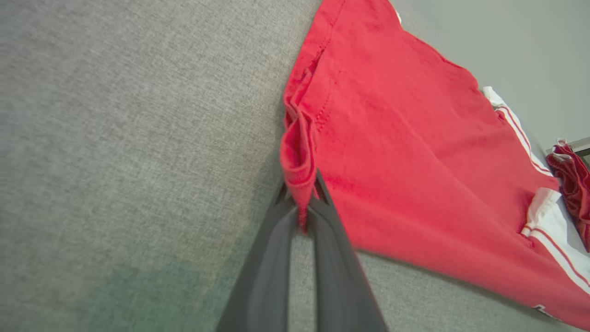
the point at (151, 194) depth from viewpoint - 9 cm.
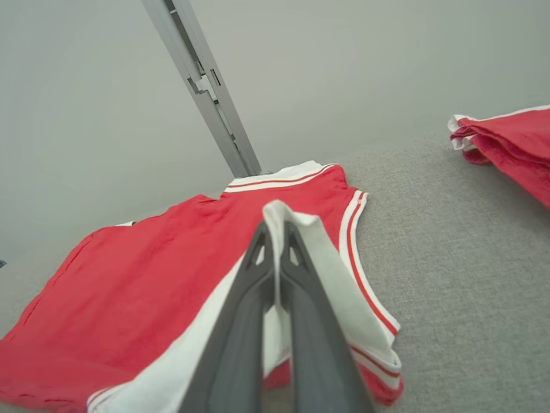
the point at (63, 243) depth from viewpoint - 50 cm.
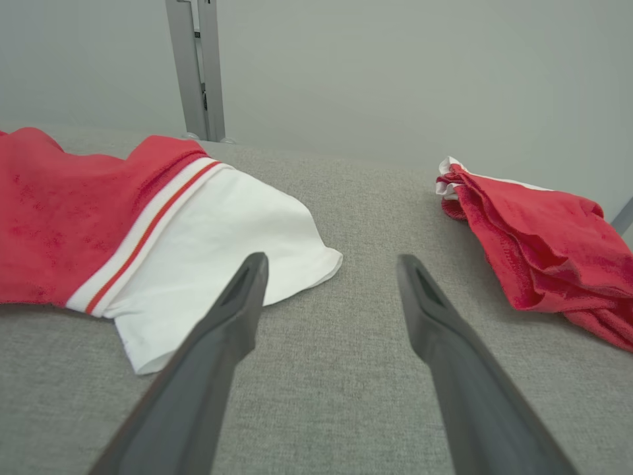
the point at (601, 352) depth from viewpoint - 20 cm.
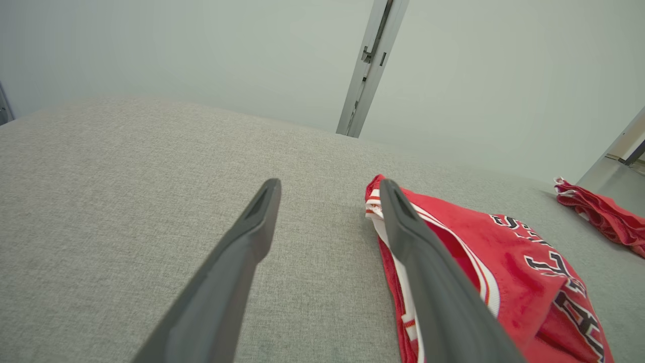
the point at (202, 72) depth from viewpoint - 64 cm.
